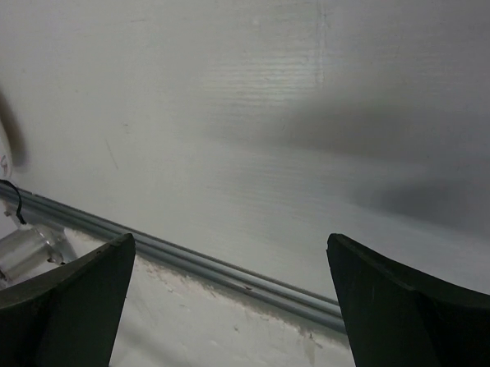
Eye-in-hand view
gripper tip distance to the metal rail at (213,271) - 143 millimetres
